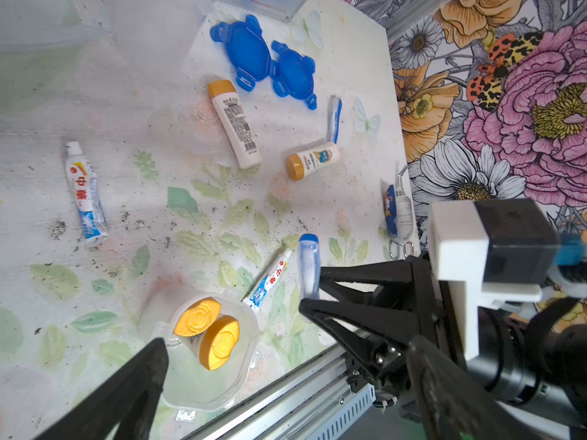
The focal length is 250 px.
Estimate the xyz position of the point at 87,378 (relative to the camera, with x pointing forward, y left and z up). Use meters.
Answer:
(0.246, 0.204, -0.147)

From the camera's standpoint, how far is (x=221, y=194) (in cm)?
35.0

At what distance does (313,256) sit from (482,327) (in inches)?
4.73

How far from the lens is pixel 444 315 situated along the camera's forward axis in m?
0.16

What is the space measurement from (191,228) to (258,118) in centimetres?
20.2

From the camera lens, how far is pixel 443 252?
4.62 inches

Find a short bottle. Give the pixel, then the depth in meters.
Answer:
[310, 162], 0.434 meters

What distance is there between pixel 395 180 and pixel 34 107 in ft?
2.20

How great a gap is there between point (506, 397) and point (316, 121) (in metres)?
0.45

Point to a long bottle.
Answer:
[233, 121]

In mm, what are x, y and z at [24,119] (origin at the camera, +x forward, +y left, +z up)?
(234, 262, 91)

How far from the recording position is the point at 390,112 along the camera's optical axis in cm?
68.0

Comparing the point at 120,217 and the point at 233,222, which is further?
the point at 233,222

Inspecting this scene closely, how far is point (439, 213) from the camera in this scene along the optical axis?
126mm

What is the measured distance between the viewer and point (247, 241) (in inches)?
14.53

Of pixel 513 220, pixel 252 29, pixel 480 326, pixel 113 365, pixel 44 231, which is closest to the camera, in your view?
pixel 513 220

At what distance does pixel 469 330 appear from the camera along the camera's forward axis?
14.7 centimetres

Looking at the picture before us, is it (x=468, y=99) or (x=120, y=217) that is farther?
(x=468, y=99)

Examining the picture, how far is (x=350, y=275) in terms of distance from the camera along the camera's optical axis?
0.632 feet
